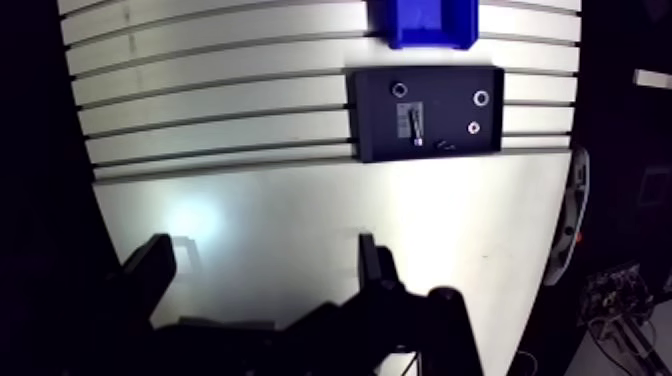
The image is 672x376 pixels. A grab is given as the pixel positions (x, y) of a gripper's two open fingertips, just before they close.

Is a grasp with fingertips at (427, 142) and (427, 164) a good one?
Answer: Yes

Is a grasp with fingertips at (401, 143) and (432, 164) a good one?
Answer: No

